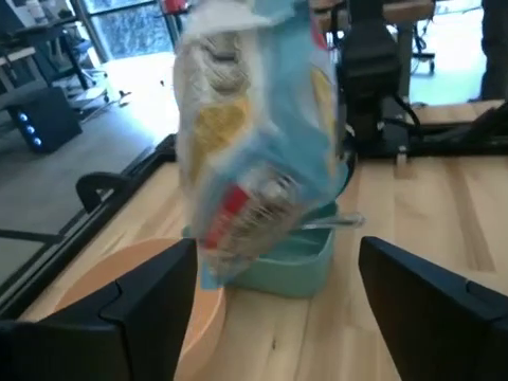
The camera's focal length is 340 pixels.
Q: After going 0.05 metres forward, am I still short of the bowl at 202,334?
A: Yes.
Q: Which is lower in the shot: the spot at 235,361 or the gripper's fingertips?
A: The spot at 235,361.
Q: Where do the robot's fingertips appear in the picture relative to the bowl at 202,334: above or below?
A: Above.
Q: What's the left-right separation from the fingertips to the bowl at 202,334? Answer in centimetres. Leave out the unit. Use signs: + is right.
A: -4.6
